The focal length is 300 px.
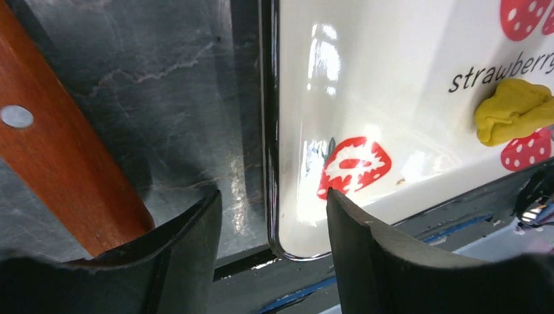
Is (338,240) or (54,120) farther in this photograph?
(338,240)

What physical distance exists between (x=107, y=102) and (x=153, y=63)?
21 mm

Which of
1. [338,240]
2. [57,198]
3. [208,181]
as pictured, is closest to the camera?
[57,198]

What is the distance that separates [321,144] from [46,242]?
133mm

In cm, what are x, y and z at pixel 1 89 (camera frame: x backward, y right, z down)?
(-7.6, -7.1, -1.7)

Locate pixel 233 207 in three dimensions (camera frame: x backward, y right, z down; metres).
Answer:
(-0.160, -0.023, 0.027)

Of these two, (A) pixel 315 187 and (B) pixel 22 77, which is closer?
(B) pixel 22 77

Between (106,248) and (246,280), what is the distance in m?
0.114

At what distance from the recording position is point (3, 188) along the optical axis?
105 millimetres

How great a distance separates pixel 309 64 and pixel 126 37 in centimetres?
7.0

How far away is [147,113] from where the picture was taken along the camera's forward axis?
0.111 meters

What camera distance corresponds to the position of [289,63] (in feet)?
0.402

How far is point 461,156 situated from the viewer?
0.229m

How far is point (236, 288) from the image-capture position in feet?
0.676

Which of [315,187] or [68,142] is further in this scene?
[315,187]

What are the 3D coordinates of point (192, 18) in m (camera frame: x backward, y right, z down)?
(-0.099, -0.028, -0.047)

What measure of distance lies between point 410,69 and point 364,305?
0.391ft

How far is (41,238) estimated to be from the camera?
123 millimetres

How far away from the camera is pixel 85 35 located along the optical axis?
9.0 centimetres

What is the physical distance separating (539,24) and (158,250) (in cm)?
23.5

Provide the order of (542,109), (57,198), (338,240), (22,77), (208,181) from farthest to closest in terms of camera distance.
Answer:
(542,109)
(208,181)
(338,240)
(57,198)
(22,77)

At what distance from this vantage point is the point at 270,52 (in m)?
0.106

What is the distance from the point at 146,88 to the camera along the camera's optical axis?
10.6cm
